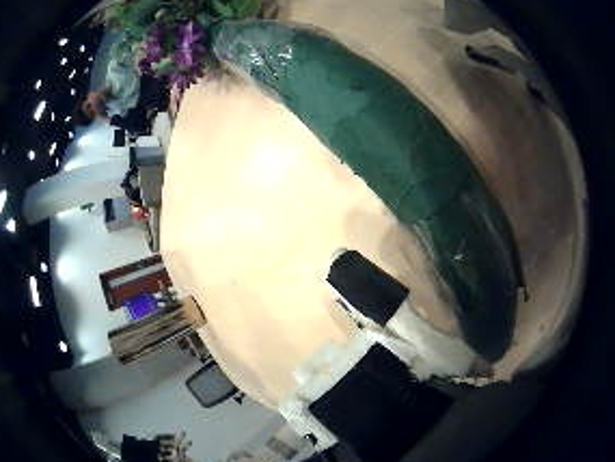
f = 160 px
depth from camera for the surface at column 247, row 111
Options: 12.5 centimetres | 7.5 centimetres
12.5 centimetres
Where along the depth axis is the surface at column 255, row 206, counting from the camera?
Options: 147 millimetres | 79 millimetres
147 millimetres
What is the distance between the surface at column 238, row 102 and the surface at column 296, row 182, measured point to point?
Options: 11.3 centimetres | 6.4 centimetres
11.3 centimetres
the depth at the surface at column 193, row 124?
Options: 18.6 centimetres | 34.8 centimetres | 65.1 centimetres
18.6 centimetres
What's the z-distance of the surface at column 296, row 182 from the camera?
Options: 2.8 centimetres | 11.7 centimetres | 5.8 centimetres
11.7 centimetres
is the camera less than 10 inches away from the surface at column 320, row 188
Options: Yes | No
Yes
